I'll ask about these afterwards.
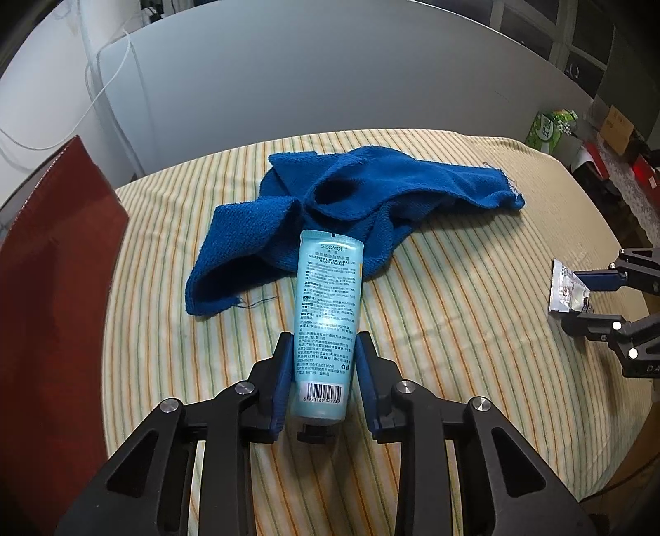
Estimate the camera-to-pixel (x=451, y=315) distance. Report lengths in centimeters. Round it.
13 cm
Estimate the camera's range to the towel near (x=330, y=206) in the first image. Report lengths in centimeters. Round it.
15 cm
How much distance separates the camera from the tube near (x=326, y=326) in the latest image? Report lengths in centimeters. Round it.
11 cm
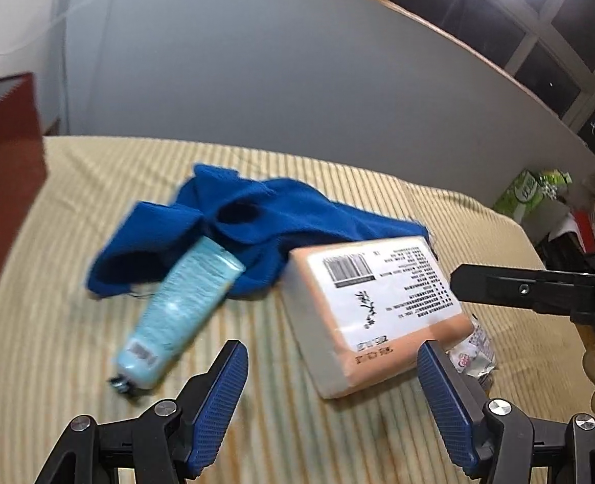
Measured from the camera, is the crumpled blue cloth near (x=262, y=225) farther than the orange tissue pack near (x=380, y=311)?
Yep
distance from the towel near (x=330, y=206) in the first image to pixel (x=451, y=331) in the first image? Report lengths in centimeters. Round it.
10 cm
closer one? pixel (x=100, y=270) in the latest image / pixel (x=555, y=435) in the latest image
Pixel (x=555, y=435) in the latest image
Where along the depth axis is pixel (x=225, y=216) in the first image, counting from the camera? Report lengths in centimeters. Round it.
12 cm
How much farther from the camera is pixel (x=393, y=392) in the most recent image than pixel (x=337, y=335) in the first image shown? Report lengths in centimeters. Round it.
7 cm
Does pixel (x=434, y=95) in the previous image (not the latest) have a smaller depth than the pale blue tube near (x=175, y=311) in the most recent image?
Nope
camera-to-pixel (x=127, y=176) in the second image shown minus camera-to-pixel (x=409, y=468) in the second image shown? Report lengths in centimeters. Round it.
10 cm
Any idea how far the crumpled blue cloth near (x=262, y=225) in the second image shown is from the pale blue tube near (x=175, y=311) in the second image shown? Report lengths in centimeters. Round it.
8 cm
